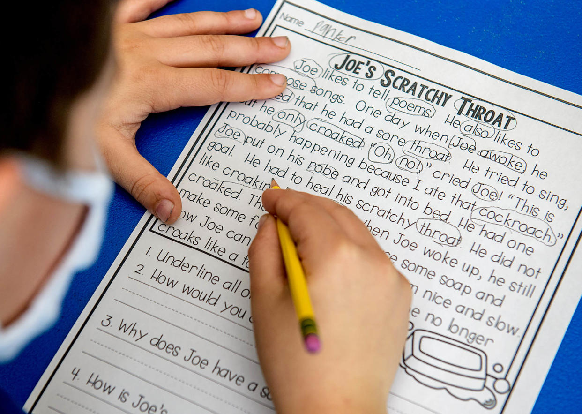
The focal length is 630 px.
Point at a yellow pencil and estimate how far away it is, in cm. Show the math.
Pixel: (297, 286)
Opposite edges: (272, 180), (315, 351)
Span in the image = √((315 - 272)² + (351 - 180)²) = 176 px
Real span ≈ 7.8 cm
Distance = focal length · real span / span in the image = 630 · 7.8 / 176 = 27.9 cm
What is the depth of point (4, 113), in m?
0.202
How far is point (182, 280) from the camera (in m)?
0.337
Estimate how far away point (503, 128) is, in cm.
36.0
